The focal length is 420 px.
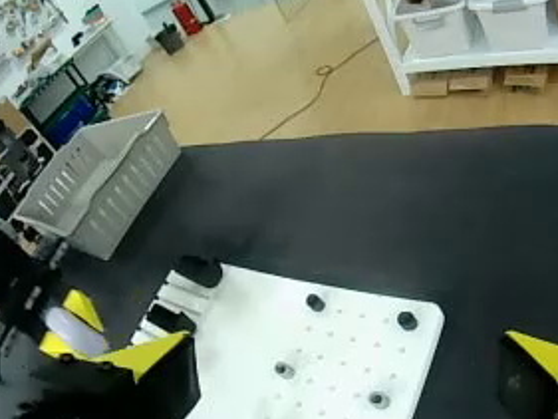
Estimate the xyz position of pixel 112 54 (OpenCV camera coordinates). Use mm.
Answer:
(-1980, -1711, 4329)

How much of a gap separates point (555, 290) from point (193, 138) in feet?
8.05

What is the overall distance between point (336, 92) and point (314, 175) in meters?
1.71

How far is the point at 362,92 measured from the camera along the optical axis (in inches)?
76.01

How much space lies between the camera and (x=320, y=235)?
38.8cm

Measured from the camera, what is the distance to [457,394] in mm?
232

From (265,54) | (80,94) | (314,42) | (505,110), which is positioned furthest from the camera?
(80,94)

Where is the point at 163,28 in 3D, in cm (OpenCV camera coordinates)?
(-133.3, -192.9, 419.3)

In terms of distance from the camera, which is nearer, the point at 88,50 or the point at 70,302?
the point at 70,302

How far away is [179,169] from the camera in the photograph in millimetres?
627

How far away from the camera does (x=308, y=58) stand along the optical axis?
246.9cm

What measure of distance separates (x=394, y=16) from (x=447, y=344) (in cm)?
150.1

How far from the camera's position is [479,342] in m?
0.24

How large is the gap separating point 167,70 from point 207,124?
5.351ft

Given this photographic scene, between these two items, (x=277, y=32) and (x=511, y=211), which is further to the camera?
(x=277, y=32)

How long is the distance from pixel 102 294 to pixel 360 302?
14.55 inches

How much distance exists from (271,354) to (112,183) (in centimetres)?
35.9

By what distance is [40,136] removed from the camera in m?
3.23

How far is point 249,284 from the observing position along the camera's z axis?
386 millimetres

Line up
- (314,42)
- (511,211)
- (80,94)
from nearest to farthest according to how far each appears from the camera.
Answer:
(511,211) → (314,42) → (80,94)

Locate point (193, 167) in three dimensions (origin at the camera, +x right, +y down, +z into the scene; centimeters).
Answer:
(-12.6, -6.0, 60.7)

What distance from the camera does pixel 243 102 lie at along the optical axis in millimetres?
2502

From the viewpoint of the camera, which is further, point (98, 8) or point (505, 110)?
point (98, 8)
